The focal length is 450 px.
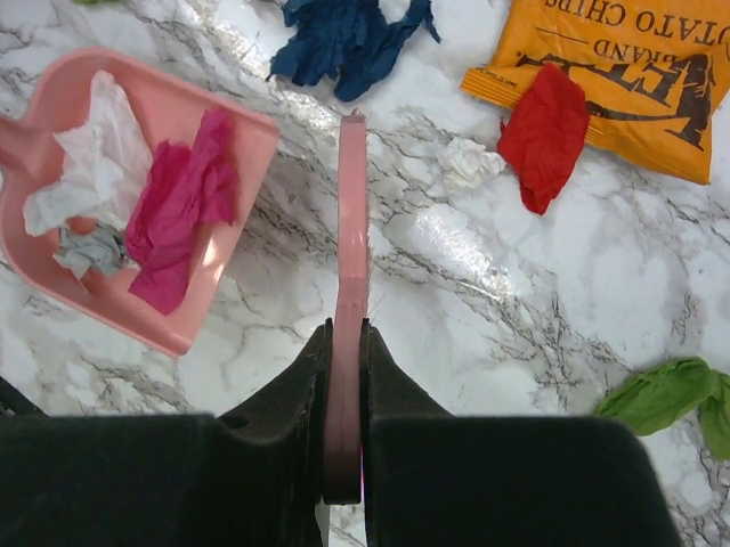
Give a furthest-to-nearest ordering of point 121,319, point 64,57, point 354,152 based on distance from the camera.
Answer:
point 121,319, point 64,57, point 354,152

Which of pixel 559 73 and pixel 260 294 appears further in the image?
pixel 260 294

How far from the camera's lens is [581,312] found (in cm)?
34.7

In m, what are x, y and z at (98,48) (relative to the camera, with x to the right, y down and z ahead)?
(-0.140, -0.118, 0.230)

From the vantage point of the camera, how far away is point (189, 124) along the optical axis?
258mm

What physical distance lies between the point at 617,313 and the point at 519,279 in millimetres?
82

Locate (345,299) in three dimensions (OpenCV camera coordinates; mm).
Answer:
(-8, 8, 146)

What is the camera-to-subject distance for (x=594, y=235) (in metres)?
0.337

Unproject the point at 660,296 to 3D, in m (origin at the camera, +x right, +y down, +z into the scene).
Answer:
(0.227, 0.016, 0.343)

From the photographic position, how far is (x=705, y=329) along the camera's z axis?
1.138 ft

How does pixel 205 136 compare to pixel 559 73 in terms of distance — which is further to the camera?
pixel 559 73

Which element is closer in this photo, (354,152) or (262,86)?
(354,152)

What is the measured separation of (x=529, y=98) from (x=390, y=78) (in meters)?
0.098

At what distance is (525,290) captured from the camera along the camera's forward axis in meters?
0.345

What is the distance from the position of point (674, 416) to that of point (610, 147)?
198 millimetres

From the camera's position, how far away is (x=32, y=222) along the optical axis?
0.245m

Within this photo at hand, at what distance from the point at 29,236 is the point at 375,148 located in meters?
0.228

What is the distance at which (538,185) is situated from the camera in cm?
31.5

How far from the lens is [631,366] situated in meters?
0.353

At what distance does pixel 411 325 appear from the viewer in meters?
0.351

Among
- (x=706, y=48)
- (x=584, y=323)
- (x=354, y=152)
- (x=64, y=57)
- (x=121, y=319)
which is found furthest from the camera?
(x=584, y=323)

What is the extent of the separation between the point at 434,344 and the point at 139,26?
322 mm

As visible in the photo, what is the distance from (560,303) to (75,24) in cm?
41.6
